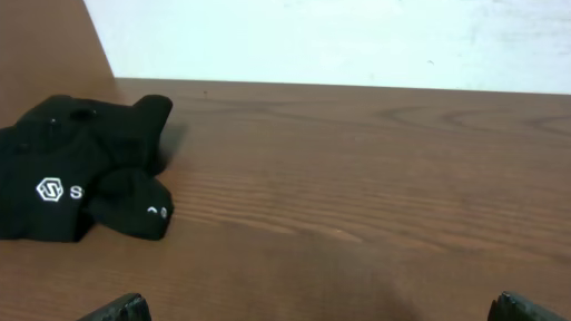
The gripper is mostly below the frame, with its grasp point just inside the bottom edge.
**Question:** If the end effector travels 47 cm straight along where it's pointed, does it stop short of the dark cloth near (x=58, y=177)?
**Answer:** no

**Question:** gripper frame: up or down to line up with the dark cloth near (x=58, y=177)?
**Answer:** Shift down.

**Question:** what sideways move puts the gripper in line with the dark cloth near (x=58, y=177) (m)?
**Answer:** Probably 0.249 m to the left.

